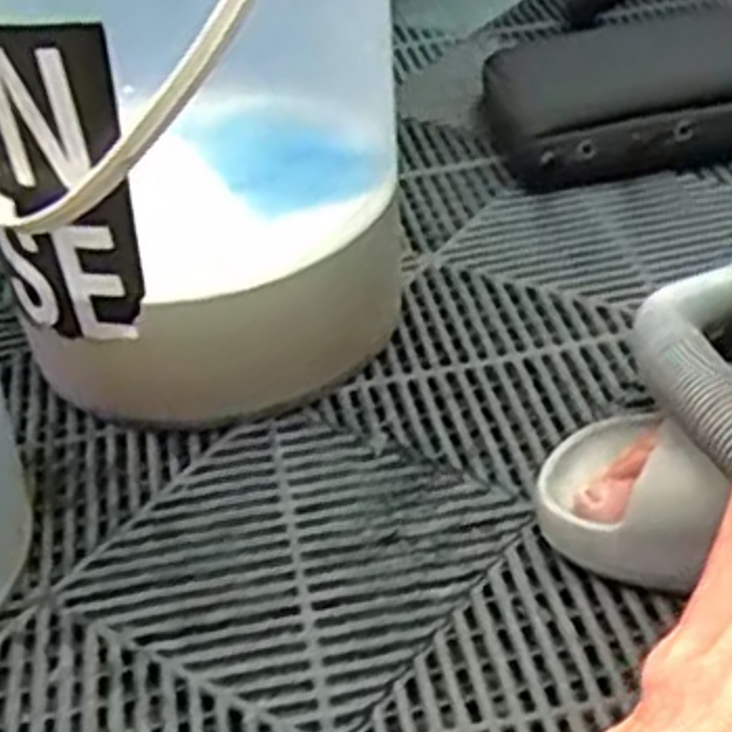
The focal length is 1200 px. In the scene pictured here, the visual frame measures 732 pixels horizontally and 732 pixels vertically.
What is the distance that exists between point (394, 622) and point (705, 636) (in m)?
0.314

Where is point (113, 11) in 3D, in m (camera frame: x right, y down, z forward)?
(-0.124, -0.175, 0.595)

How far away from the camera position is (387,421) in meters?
0.760

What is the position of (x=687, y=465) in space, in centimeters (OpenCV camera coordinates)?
(16.6, 5.1, 61.8)

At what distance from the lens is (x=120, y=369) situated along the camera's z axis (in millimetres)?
739

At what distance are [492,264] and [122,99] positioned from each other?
1.165ft

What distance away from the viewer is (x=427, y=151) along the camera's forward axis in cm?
107.1

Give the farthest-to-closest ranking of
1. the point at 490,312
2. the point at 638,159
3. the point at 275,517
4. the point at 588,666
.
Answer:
the point at 638,159, the point at 490,312, the point at 275,517, the point at 588,666

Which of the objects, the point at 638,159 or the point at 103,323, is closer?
the point at 103,323

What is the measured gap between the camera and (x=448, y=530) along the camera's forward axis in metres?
0.675

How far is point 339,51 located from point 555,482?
274 mm

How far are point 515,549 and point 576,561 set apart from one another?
37 mm

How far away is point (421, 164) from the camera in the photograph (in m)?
1.046

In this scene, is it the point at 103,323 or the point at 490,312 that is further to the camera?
the point at 490,312

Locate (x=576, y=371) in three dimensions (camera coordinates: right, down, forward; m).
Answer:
(0.139, 0.004, 0.792)

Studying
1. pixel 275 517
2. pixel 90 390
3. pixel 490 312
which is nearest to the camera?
pixel 275 517

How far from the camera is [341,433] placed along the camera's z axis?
75.4 cm

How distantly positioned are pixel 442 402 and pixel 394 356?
2.42 inches

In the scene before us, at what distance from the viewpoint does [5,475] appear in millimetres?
645

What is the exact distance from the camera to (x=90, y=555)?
0.686 metres

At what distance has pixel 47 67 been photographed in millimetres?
616

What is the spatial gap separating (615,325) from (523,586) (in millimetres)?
252

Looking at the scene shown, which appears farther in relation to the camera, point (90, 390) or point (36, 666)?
point (90, 390)
